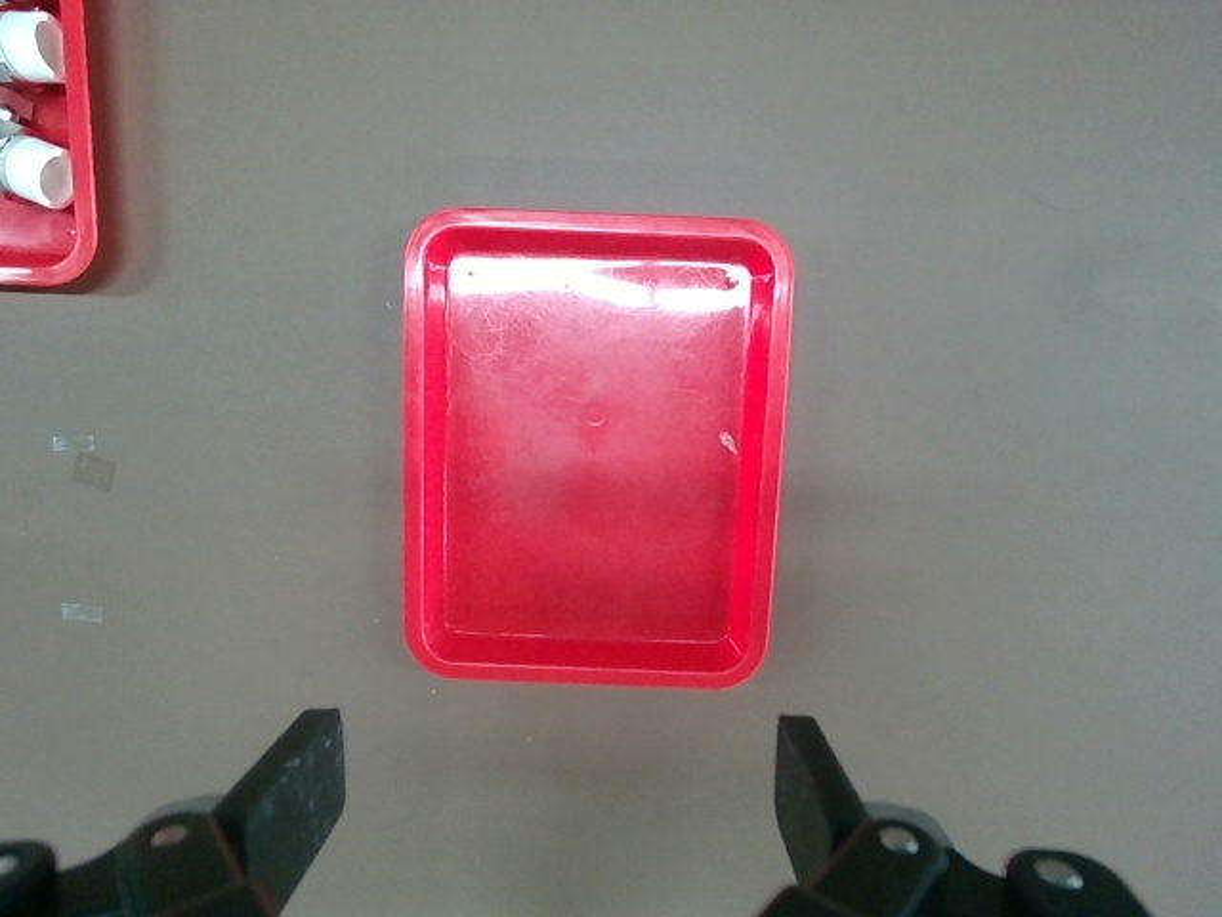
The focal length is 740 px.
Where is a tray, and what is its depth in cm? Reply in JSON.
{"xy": [428, 461], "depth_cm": 52.7}
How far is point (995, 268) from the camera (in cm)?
52.8
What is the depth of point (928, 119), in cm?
51.4
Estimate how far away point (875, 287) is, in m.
0.530
